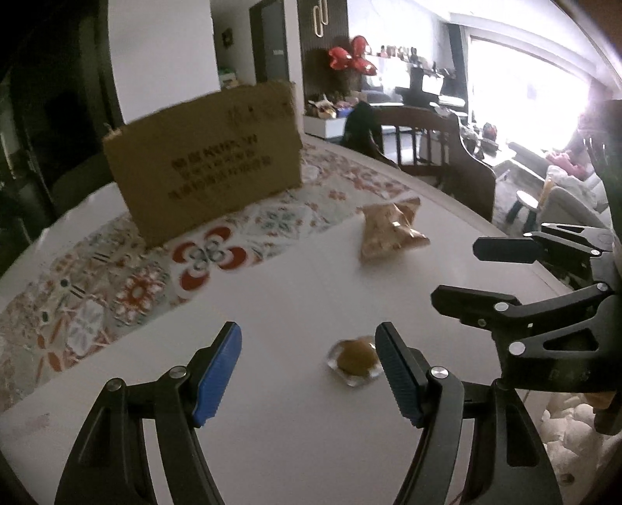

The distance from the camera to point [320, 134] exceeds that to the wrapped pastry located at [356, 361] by 201.4 cm.
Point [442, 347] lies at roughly 15.8 cm from the camera.
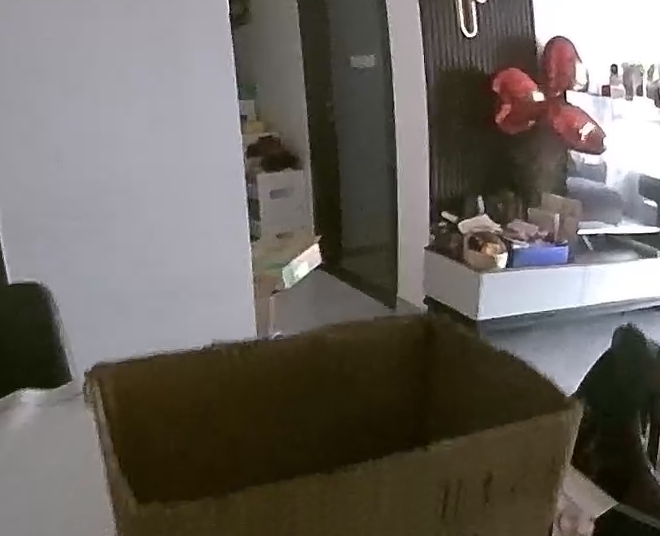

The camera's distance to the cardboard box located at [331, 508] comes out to 23.6 cm.
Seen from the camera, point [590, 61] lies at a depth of 290.5 cm.
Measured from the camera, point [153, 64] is 133.2 cm away.
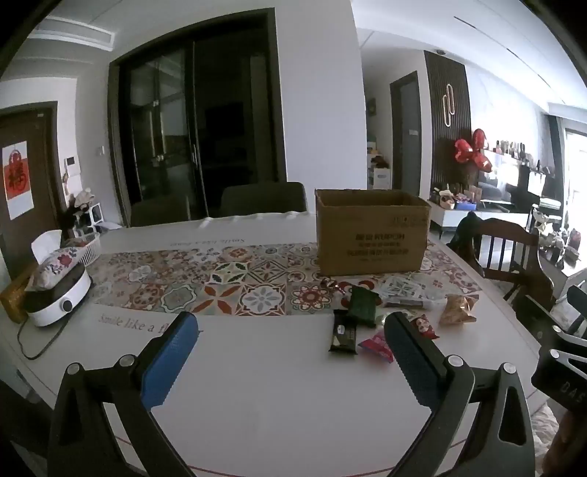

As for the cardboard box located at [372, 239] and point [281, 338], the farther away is the cardboard box located at [372, 239].
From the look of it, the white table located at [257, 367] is 27.5 cm from the camera.
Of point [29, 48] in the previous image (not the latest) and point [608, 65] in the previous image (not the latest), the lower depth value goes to point [29, 48] in the previous image (not the latest).
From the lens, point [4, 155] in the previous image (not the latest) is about 121.0 cm away.
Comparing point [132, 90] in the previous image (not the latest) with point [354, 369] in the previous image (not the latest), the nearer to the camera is point [354, 369] in the previous image (not the latest).
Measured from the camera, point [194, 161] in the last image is 159.1 cm away.
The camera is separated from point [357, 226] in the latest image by 40.5 cm.
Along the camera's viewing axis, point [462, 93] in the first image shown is 266.7 cm out.
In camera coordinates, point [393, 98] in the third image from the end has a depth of 263.3 cm.
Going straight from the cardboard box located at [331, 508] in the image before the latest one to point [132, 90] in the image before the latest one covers 127.4 cm.
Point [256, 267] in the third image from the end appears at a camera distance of 22.5 cm.
